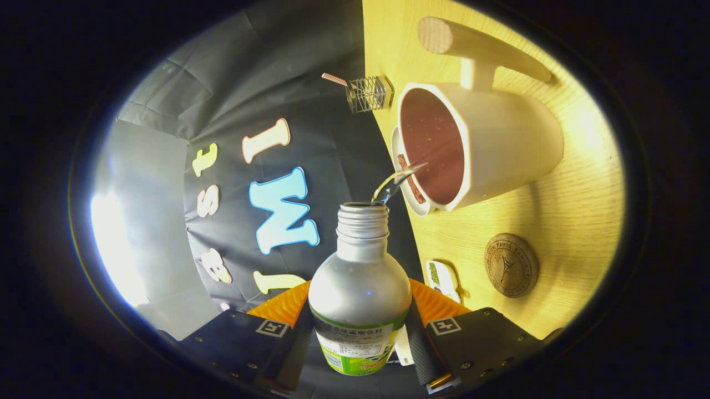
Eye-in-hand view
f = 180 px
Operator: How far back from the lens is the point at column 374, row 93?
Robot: 0.342 m.
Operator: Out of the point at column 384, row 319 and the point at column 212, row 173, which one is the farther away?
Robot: The point at column 212, row 173.
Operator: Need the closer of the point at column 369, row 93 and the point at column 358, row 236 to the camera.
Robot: The point at column 358, row 236.
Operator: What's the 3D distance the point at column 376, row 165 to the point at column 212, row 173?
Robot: 0.892 m.
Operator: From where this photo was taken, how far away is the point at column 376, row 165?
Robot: 0.657 m.
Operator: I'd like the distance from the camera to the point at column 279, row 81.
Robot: 0.593 m.
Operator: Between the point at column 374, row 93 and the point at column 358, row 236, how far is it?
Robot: 0.402 m.
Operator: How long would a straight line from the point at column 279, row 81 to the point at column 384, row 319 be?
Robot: 0.995 m.
